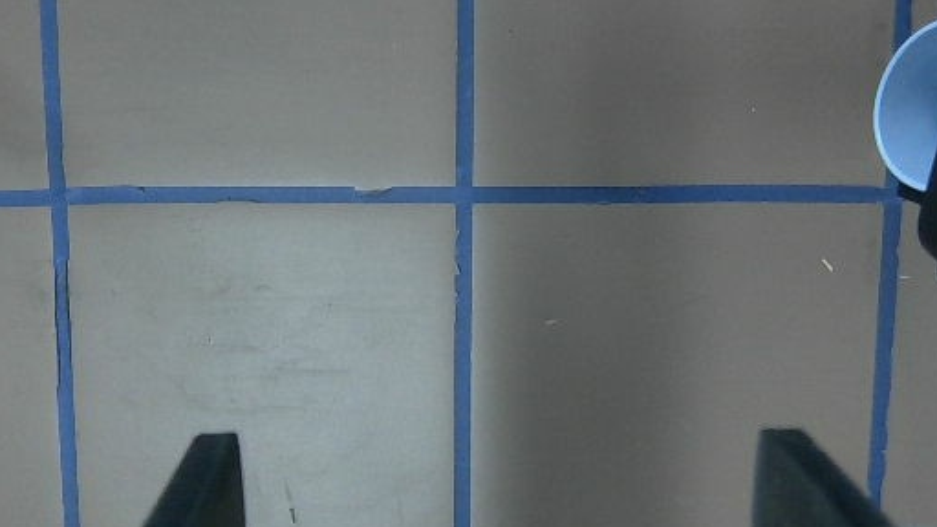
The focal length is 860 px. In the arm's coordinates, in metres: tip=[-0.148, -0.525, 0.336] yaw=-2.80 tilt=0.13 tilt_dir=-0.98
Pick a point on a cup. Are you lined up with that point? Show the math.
Cup: pixel (919, 79)
Where the gripper would land: (489, 264)
Error right in the picture ≈ 0.189 m
Error up in the picture ≈ 0.091 m
Picture right, in the arm's axes = (cos(yaw), sin(yaw)) = (cos(-2.80), sin(-2.80)) = (-0.942, -0.335)
Picture up, in the arm's axes = (-sin(yaw), cos(yaw)) = (0.335, -0.942)
Move = error right × picture right + error up × picture up = 0.189 × (-0.942, -0.335) + 0.091 × (0.335, -0.942) = (-0.148, -0.149) m
Target = tip + move = (-0.148, -0.525) + (-0.148, -0.149) = (-0.296, -0.674) m
Length of the move = √((-0.148)² + (-0.149)²) = 0.210 m
Lined up (within 0.02 m)? 0.210 ≥ 0.02, so no
